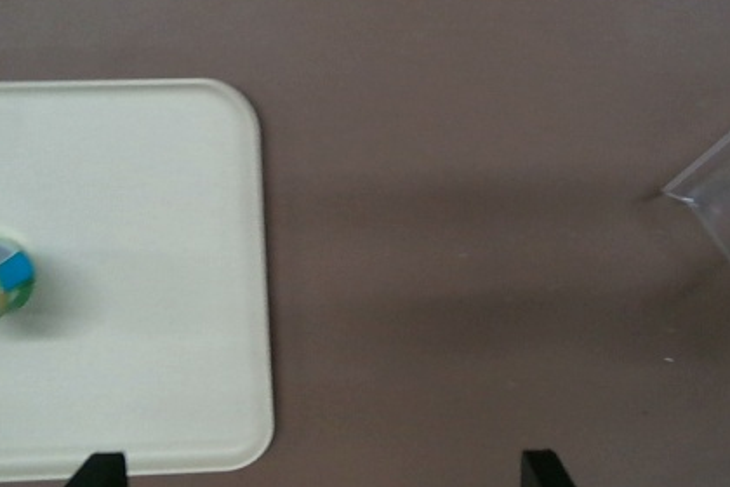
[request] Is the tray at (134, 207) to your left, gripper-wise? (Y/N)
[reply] Y
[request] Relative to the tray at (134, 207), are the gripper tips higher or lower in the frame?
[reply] Lower
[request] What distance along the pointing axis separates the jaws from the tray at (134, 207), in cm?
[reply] Approximately 28.1 centimetres
